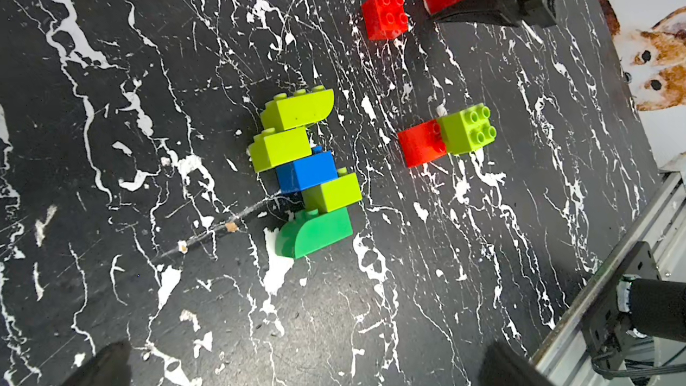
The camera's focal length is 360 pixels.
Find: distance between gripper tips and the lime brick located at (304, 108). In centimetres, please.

17.2cm.

